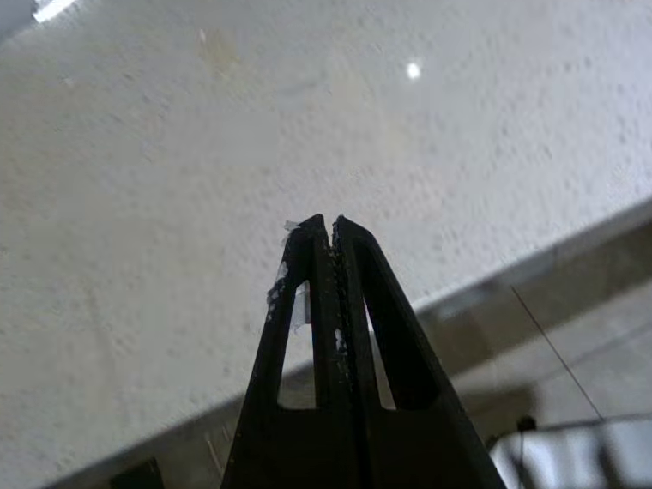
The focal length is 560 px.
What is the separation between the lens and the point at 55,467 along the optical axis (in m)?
0.23

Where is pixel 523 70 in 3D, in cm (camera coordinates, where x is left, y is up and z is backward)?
(-10.7, 9.5, -31.6)

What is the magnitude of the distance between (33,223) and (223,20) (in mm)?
170

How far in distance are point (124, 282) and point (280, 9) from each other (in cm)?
19.6

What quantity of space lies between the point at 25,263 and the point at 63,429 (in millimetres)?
93

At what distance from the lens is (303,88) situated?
1.048 feet

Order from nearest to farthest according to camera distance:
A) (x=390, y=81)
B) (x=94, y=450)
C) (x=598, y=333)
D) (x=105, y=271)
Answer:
(x=94, y=450)
(x=105, y=271)
(x=390, y=81)
(x=598, y=333)

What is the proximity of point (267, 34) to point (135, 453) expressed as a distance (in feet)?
0.82

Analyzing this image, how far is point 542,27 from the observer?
328 mm

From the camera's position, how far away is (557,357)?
106.8cm

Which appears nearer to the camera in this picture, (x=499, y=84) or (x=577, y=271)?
(x=499, y=84)

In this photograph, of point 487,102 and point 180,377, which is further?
point 487,102

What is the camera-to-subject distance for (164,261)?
277mm

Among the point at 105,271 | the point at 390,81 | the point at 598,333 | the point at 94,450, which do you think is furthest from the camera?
the point at 598,333

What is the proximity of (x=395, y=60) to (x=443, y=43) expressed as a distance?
3.0 cm

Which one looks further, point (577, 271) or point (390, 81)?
point (577, 271)

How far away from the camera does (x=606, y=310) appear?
1110mm

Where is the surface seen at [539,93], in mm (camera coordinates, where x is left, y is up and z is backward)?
(-113, 80, -308)

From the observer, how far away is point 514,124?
300 millimetres

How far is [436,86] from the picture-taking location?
1.034 feet

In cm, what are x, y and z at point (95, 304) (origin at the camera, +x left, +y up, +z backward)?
(11.6, -3.0, -26.9)

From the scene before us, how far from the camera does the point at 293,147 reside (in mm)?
302

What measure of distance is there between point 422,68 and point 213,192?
13.8cm
